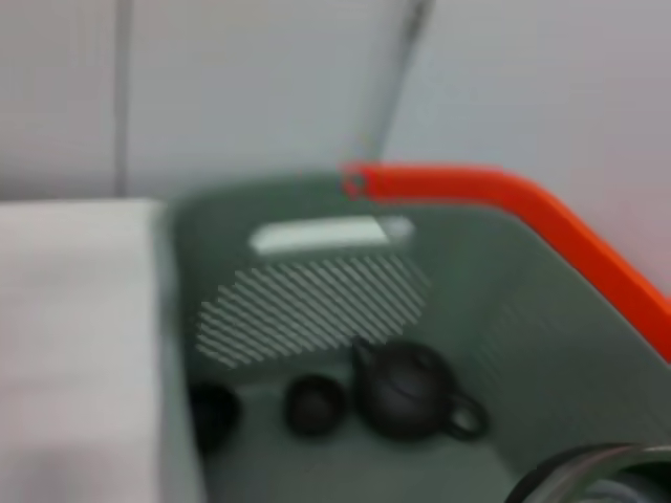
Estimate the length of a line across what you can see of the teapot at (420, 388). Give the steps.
Physical size ≈ 6.6 cm
Edge pixels: (419, 439), (421, 345)
Size in pixels = √((421 - 419)² + (439 - 345)²) = 94 px
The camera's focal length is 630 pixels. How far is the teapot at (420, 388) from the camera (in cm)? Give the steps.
Distance = focal length · physical size / size in pixels = 630 · 6.6 / 94 = 44.2 cm
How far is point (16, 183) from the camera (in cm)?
60.4
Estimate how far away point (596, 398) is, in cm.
38.6
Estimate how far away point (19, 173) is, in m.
0.598
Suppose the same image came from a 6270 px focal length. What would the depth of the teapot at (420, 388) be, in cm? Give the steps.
Distance = focal length · physical size / size in pixels = 6270 · 6.6 / 94 = 440.2 cm
